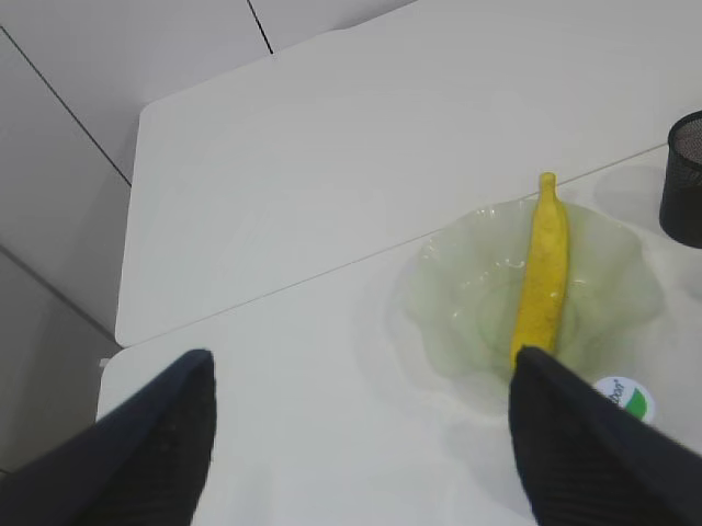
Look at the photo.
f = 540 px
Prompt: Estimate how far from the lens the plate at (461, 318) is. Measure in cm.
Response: approximately 54.3 cm

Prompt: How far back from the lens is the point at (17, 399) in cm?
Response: approximately 117.1 cm

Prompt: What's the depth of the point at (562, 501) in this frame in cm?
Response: approximately 9.5 cm

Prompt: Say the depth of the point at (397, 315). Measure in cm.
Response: approximately 57.6 cm

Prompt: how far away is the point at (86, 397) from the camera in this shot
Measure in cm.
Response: approximately 137.5 cm

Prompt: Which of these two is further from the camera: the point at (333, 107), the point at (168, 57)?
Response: the point at (168, 57)

